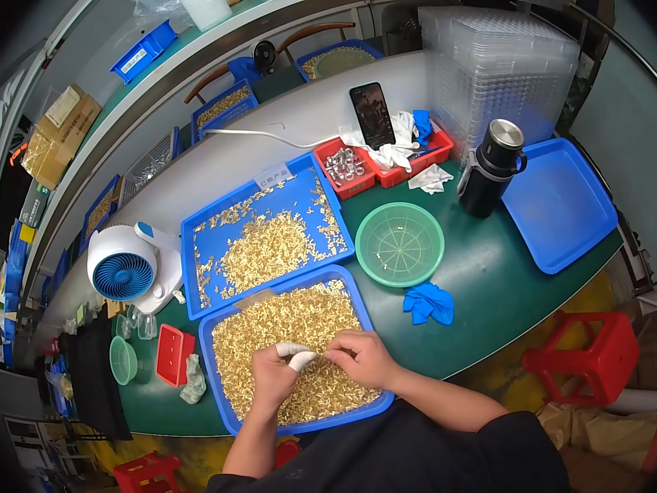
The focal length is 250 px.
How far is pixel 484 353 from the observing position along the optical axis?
14.78 inches

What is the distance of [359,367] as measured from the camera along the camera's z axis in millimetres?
342

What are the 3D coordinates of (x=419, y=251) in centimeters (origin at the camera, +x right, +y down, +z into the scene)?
(18.3, 1.0, 48.4)

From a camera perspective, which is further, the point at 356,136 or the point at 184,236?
the point at 184,236

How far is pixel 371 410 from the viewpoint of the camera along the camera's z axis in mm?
374

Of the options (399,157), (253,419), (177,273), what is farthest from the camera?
(177,273)

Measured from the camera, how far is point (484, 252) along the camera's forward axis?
45.0 cm

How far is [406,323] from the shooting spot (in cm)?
44.9

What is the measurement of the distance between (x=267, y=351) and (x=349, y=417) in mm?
201

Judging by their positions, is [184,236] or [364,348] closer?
[364,348]

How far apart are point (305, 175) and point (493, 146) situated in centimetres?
44.0

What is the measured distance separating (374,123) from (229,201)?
42.2cm

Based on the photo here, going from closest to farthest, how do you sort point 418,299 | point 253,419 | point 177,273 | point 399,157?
point 253,419
point 418,299
point 399,157
point 177,273

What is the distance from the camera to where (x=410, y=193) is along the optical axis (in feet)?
1.758

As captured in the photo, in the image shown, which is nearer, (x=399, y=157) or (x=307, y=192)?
(x=399, y=157)

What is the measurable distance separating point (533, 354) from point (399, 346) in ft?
3.415

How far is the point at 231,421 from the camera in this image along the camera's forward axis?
42.4 centimetres

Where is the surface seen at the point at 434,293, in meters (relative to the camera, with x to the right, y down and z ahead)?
(0.196, 0.086, 0.433)

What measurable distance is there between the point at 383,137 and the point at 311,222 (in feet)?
0.831

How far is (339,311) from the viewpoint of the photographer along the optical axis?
18.43 inches

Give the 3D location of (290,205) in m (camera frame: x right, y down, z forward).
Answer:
(-0.090, -0.097, 0.595)

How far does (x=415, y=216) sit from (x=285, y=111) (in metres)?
0.356

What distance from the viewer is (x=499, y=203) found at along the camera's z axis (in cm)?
44.3
